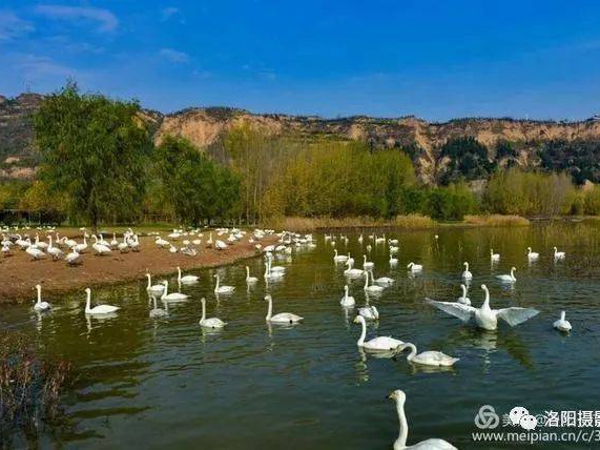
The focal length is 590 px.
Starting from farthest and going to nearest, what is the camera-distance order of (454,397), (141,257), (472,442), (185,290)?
(141,257) → (185,290) → (454,397) → (472,442)

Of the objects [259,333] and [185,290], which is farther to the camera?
[185,290]

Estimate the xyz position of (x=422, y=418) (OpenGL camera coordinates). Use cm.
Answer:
(242, -382, -1155)

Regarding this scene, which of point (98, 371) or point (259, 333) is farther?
point (259, 333)

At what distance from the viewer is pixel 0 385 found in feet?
36.5

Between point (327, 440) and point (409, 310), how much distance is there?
41.3ft

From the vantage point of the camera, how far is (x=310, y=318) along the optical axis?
2162 centimetres

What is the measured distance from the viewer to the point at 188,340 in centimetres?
1850

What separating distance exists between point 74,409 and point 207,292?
15.9 m

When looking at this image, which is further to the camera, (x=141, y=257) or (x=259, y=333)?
(x=141, y=257)

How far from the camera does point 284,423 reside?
11658 millimetres

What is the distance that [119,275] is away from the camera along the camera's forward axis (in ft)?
108

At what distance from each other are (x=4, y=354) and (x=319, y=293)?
16360 millimetres

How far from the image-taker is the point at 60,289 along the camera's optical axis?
28.5 meters

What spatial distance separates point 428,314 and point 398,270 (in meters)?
15.4

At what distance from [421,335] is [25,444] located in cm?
1159

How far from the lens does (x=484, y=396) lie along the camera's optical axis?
498 inches

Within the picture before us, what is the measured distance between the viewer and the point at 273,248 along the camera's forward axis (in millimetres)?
50719

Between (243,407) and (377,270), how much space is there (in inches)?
1016

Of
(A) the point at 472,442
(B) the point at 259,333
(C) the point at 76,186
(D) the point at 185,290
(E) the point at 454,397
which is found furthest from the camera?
(C) the point at 76,186

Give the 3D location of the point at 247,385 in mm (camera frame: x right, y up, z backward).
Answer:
(-1238, -3784, -13945)

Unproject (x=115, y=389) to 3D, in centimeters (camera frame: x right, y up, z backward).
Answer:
(-431, -384, -1385)

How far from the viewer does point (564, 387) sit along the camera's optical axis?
13.2 metres
